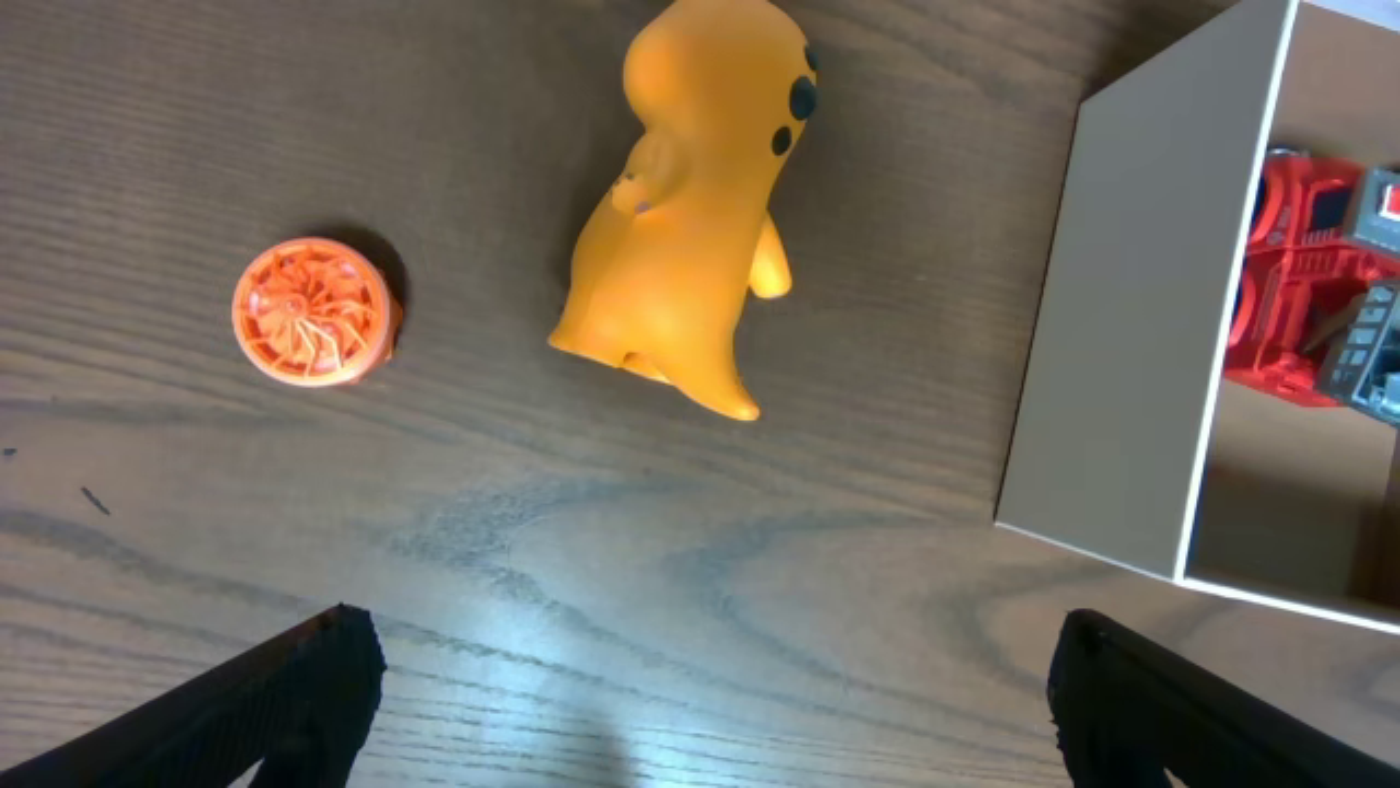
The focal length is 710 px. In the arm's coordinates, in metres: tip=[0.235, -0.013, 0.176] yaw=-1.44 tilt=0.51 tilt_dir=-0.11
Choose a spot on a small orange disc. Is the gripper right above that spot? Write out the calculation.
Small orange disc: at (313, 303)
Spot straight below the gripper: (640, 494)
Offset right in the picture ≈ -0.114 m
Offset up in the picture ≈ 0.069 m
Picture right, in the arm's axes = (cos(yaw), sin(yaw)) = (cos(-1.44), sin(-1.44)) = (0.130, -0.991)
Picture up, in the arm's axes = (-sin(yaw), cos(yaw)) = (0.991, 0.130)
Move = offset right · picture right + offset up · picture up = -0.114 · (0.130, -0.991) + 0.069 · (0.991, 0.130) = (0.054, 0.122) m
New position = tip + move = (0.235, -0.013) + (0.054, 0.122) = (0.289, 0.109) m
Length of the move = √(0.054² + 0.122²) = 0.133 m
Lined up (within 0.02 m)? 0.133 ≥ 0.02, so no
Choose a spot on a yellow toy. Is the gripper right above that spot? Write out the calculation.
Yellow toy: at (679, 248)
Spot straight below the gripper: (640, 494)
Offset right in the picture ≈ 0.008 m
Offset up in the picture ≈ 0.083 m
Picture right, in the arm's axes = (cos(yaw), sin(yaw)) = (cos(-1.44), sin(-1.44)) = (0.130, -0.991)
Picture up, in the arm's axes = (-sin(yaw), cos(yaw)) = (0.991, 0.130)
Move = offset right · picture right + offset up · picture up = 0.008 · (0.130, -0.991) + 0.083 · (0.991, 0.130) = (0.083, 0.003) m
New position = tip + move = (0.235, -0.013) + (0.083, 0.003) = (0.318, -0.010) m
Length of the move = √(0.083² + 0.003²) = 0.083 m
Lined up (within 0.02 m)? 0.083 ≥ 0.02, so no
